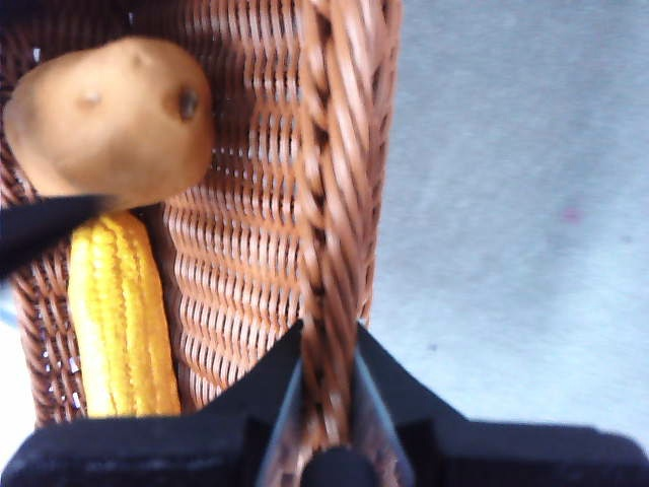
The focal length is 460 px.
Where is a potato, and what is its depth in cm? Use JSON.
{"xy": [112, 119], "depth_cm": 15.5}
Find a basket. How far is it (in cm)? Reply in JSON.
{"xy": [265, 246], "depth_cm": 18.4}
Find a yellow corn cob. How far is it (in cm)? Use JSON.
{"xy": [116, 289], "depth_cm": 20.3}
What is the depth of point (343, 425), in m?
0.107
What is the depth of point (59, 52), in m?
0.221
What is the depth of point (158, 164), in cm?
16.5
